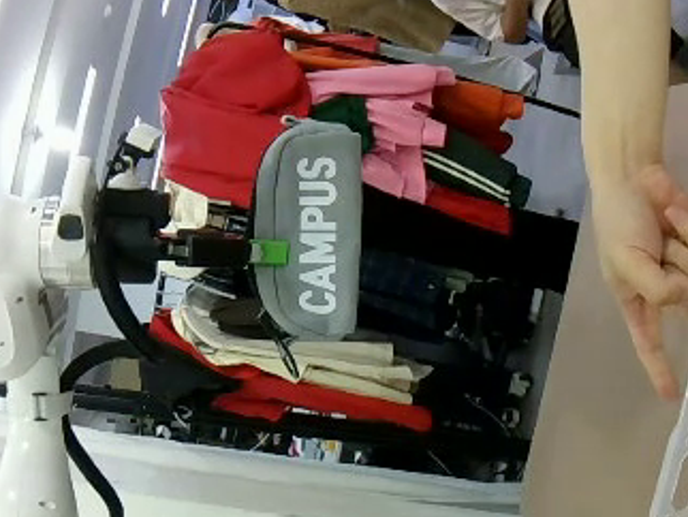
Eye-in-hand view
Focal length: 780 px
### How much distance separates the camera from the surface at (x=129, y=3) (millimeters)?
5372

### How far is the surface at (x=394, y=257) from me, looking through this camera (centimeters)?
200.7

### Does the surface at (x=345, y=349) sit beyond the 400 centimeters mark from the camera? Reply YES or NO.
NO

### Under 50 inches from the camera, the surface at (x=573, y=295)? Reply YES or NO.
YES

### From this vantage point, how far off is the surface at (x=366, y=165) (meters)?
1.896

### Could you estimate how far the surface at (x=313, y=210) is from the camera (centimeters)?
72.7

